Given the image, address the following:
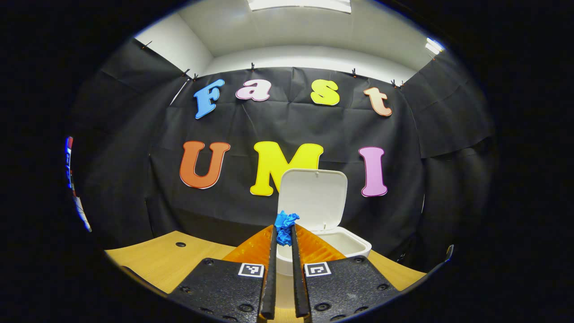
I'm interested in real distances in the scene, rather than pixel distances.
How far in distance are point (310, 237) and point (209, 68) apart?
1903mm

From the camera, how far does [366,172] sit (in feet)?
2.04

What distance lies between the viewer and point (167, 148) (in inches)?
24.36

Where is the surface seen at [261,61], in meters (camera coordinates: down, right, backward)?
(-1.199, -0.241, -1.099)

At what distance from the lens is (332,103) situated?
0.71m

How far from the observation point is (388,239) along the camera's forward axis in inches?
22.21

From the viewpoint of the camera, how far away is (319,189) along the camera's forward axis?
0.35 m

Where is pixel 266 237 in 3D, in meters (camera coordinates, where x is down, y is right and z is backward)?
(0.072, -0.016, -0.108)

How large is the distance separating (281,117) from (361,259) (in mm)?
729

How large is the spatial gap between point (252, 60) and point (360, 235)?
1891mm

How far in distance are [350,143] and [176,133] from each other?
0.97 m

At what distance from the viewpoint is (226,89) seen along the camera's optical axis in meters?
0.75

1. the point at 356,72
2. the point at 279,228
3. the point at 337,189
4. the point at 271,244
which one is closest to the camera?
the point at 271,244

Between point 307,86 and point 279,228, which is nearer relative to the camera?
point 279,228

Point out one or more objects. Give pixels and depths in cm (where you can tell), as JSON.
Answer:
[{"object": "blue crumpled paper", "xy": [285, 226], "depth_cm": 13.4}, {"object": "bin", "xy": [348, 244], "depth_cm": 26.4}, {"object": "ceiling light panel", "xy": [299, 4]}, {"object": "white wall", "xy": [309, 56], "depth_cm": 102.0}]

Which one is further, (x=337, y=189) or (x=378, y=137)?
(x=378, y=137)

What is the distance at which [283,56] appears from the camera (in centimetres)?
109.3

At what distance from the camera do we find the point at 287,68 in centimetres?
76.4
